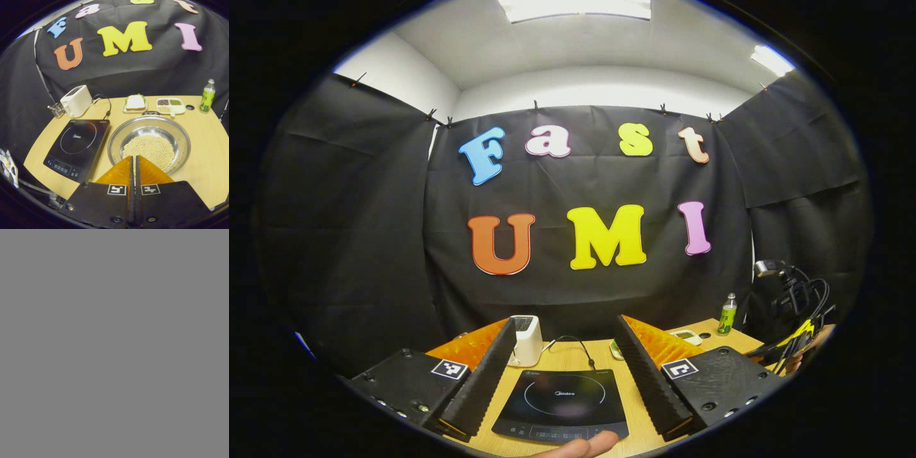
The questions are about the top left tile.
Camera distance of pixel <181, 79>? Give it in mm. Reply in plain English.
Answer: I'd say 633 mm.
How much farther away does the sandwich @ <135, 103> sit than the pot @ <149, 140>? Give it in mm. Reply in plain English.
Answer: Around 197 mm deeper.
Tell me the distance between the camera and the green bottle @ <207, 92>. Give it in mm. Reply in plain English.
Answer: The camera is 331 mm from the green bottle @ <207, 92>.
